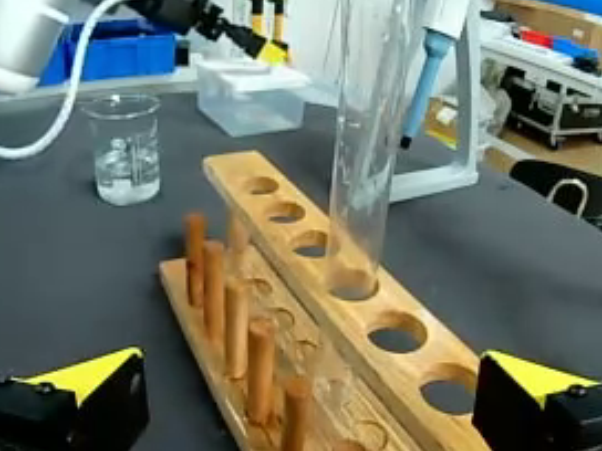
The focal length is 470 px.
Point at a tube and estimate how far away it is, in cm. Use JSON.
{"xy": [381, 40], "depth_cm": 13.5}
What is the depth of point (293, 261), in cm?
19.0
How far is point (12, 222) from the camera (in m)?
0.34
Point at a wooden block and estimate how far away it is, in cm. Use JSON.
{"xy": [361, 317], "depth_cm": 16.3}
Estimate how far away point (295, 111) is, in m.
0.57
